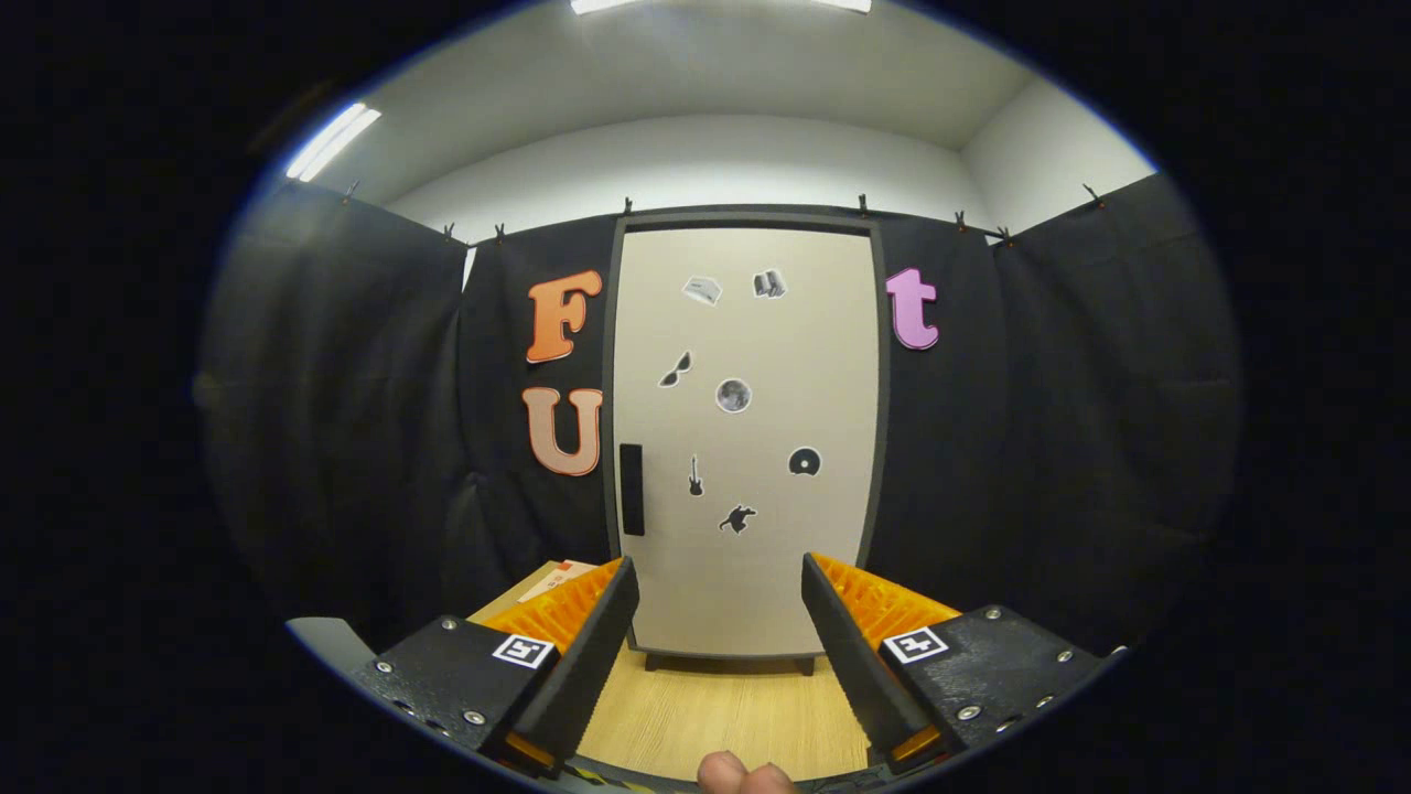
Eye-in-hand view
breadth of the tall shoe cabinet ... 33.4 cm
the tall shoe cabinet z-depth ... 42.3 cm
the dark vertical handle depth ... 43.0 cm
